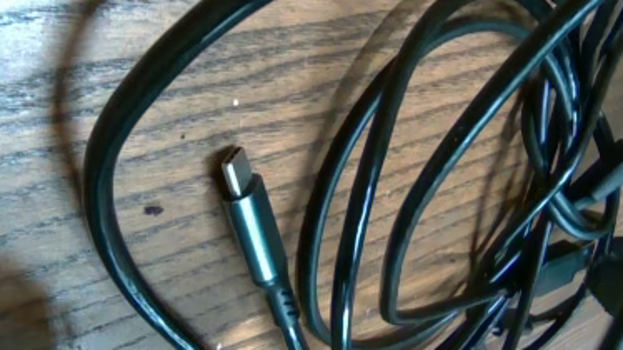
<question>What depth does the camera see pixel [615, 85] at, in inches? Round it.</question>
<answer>9 in</answer>
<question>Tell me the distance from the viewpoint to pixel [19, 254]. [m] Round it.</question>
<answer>0.09 m</answer>
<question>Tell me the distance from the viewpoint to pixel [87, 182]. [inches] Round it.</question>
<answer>4 in</answer>
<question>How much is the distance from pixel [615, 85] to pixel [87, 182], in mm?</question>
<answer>225 mm</answer>
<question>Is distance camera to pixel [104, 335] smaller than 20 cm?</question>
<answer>yes</answer>
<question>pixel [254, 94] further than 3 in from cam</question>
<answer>yes</answer>
